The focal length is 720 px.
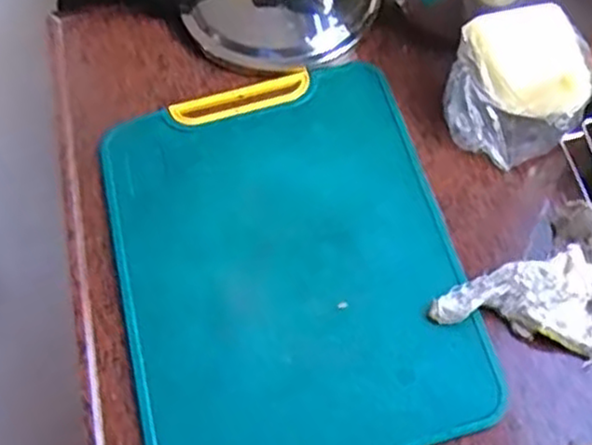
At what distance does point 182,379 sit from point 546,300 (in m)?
0.32

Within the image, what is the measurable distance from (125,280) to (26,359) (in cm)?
164.4

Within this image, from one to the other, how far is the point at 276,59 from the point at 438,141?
0.19 meters

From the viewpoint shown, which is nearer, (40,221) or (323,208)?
(323,208)

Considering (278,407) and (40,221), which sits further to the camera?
(40,221)

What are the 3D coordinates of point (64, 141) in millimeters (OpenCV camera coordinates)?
(-241, -84, 780)

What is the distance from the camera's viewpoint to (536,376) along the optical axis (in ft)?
1.93

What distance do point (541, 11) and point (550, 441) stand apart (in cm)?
38.3

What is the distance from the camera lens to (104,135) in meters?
0.77

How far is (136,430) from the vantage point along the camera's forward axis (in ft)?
2.04

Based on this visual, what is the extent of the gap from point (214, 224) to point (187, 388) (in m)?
0.16

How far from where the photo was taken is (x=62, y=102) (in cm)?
80.7

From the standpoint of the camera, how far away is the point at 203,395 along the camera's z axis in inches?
24.32

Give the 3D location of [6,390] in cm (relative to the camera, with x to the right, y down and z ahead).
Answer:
(-85.0, 49.7, 216.8)

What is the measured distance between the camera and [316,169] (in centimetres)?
70.7

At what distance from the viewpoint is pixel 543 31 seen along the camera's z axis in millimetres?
665

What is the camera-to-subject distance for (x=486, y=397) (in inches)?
22.79

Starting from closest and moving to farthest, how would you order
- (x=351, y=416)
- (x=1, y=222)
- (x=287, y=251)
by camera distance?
(x=351, y=416) < (x=287, y=251) < (x=1, y=222)

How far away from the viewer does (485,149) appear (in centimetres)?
68.6

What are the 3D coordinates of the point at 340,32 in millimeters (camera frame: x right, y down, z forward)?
(48, -201, 775)

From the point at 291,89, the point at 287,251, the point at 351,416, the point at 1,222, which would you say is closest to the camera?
the point at 351,416

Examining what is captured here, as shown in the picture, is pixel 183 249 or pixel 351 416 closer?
pixel 351 416

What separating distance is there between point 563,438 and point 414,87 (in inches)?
14.91
